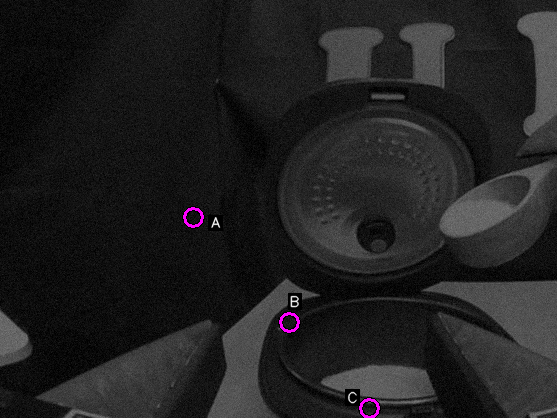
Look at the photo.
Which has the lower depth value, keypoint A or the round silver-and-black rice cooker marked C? round silver-and-black rice cooker marked C
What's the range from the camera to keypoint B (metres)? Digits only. 0.346
